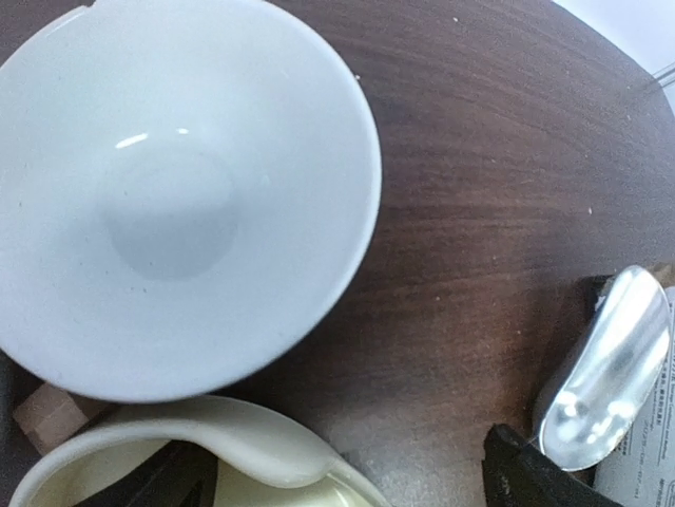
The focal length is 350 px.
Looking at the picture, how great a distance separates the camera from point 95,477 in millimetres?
87

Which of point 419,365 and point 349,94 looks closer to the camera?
point 349,94

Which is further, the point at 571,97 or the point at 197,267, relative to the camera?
the point at 571,97

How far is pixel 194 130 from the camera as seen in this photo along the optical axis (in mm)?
112

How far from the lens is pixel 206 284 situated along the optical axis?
0.11 meters

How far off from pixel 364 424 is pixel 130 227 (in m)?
0.12

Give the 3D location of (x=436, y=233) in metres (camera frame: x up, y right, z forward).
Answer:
(0.015, 0.044, 0.171)

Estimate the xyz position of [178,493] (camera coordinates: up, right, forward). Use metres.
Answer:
(-0.058, -0.043, 0.070)

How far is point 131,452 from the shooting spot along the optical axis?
92mm

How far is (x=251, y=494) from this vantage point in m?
0.11

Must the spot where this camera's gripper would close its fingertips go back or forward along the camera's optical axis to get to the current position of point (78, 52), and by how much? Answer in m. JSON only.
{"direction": "back", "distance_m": 0.020}

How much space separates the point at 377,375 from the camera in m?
0.15

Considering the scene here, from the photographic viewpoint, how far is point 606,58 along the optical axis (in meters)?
0.34

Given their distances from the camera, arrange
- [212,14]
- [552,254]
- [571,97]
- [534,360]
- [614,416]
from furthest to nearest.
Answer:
[571,97]
[552,254]
[534,360]
[614,416]
[212,14]

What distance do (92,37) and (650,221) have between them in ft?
1.47

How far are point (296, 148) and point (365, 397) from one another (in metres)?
0.10

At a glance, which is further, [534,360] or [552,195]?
[552,195]

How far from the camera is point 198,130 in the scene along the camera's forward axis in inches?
4.40

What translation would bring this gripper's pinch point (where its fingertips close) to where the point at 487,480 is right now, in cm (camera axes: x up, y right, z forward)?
(-1.1, 4.1, -0.6)

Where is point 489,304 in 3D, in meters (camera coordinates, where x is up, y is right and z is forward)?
(-0.021, 0.075, 0.175)

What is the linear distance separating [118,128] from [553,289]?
23.7 centimetres

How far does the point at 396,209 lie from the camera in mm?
165

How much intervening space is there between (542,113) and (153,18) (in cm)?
26.4

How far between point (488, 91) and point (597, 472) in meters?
0.28

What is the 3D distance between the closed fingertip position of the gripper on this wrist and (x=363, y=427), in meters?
0.05

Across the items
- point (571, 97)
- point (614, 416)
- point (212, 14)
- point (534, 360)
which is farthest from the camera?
point (571, 97)

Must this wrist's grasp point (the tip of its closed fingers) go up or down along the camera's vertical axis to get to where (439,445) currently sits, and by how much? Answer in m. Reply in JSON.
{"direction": "down", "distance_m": 0.033}
